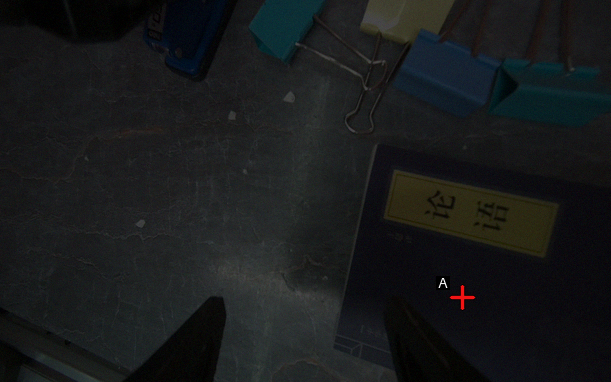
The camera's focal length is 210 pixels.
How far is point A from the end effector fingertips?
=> 104 mm
